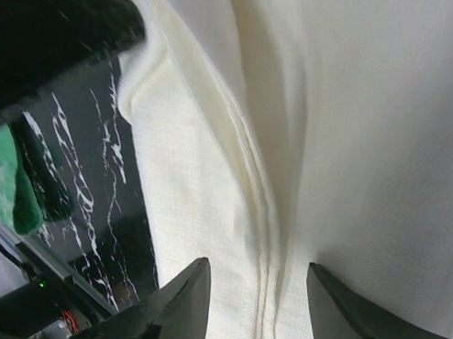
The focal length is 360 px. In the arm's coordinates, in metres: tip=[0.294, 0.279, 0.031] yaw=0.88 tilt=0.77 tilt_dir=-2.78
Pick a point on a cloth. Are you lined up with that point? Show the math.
Cloth: pixel (357, 136)
Spot straight below the gripper: (278, 252)
Offset right in the image ≈ 0.029 m
Offset up in the image ≈ 0.058 m
Image right, in the arm's axes = (cos(yaw), sin(yaw)) = (cos(0.88), sin(0.88)) = (0.637, 0.771)
Image up, in the arm's axes = (-sin(yaw), cos(yaw)) = (-0.771, 0.637)
Move = offset right × image right + offset up × image up = 0.029 × (0.637, 0.771) + 0.058 × (-0.771, 0.637) = (-0.026, 0.059) m
Target = tip + move = (0.294, 0.279) + (-0.026, 0.059) = (0.268, 0.338) m
Distance to move = √((-0.026)² + 0.059²) = 0.064 m
Lined up (within 0.02 m)? 0.064 ≥ 0.02, so no
